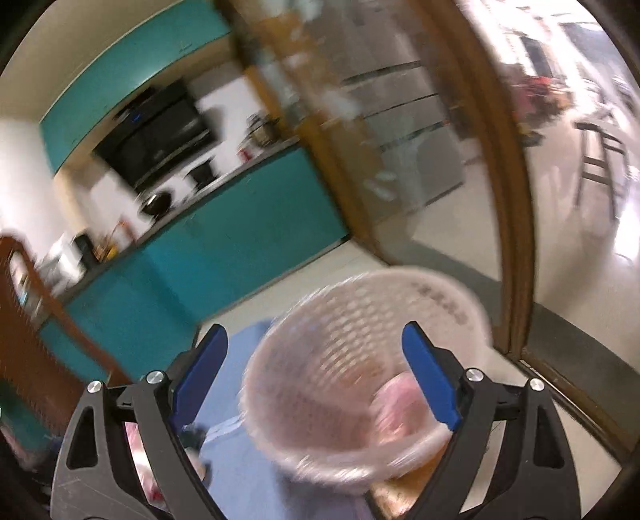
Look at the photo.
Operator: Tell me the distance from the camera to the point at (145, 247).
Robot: 4.5 feet
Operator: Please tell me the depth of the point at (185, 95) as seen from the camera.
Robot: 4.2 feet
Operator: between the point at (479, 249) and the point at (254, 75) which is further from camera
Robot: the point at (254, 75)
